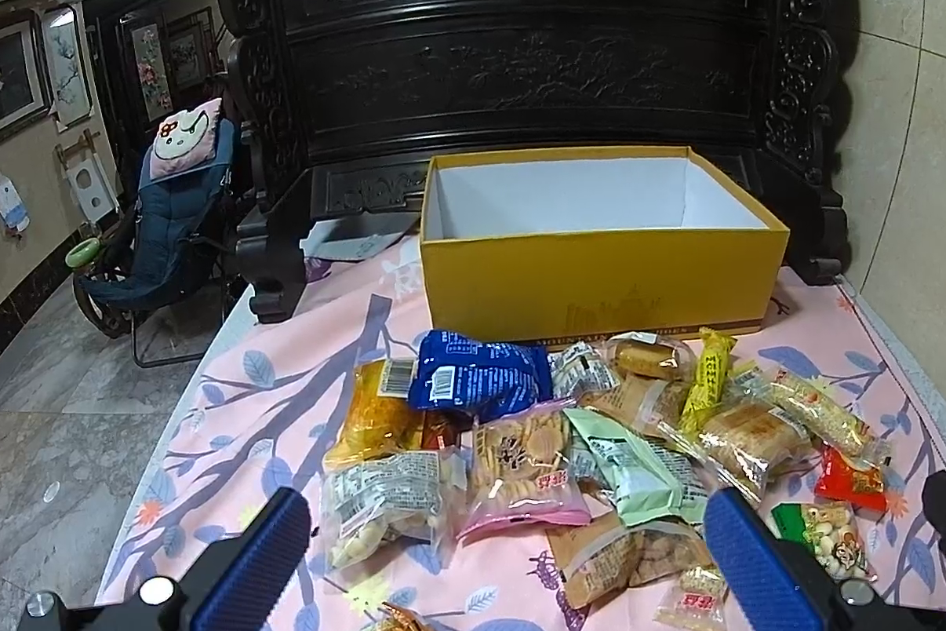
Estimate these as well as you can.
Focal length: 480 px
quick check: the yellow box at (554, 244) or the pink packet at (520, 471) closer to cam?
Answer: Comparing the yellow box at (554, 244) and the pink packet at (520, 471), the smaller distance from the camera belongs to the pink packet.
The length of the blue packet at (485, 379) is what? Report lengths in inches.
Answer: The span of the blue packet at (485, 379) along its longest direction is 4.3 in.
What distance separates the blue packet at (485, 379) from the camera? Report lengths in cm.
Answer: The estimated depth of the blue packet at (485, 379) from the camera is 35.8 cm.
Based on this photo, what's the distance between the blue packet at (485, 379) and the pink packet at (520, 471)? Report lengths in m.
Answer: The distance from the blue packet at (485, 379) to the pink packet at (520, 471) is 0.080 m.
